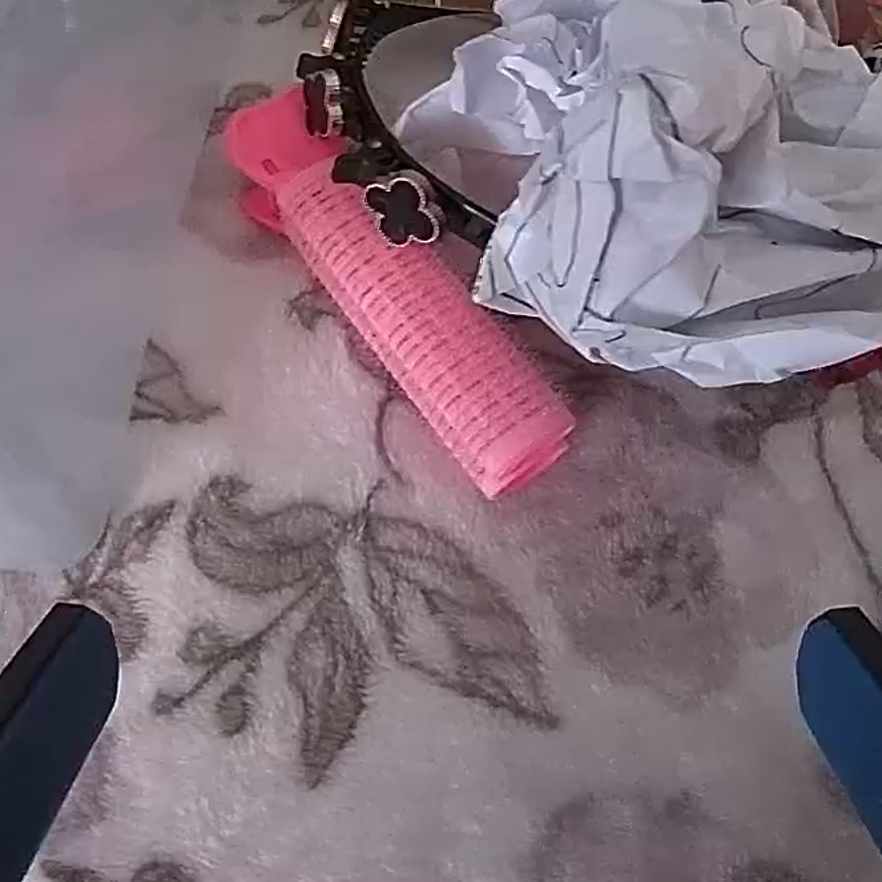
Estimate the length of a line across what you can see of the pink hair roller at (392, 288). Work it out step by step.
Actual size ≈ 2.0 cm
Opposite edges: (353, 322), (434, 254)
Size in pixels = √((434 - 353)² + (322 - 254)²) = 106 px
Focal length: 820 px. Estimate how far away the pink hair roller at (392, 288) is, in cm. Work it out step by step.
Depth = focal length × actual size / size in pixels = 820 × 2.0 / 106 = 15.5 cm
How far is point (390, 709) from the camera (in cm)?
13.1
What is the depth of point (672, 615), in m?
0.14
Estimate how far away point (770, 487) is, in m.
0.15
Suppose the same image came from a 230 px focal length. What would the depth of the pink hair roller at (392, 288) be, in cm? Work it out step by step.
Depth = focal length × actual size / size in pixels = 230 × 2.0 / 106 = 4.3 cm
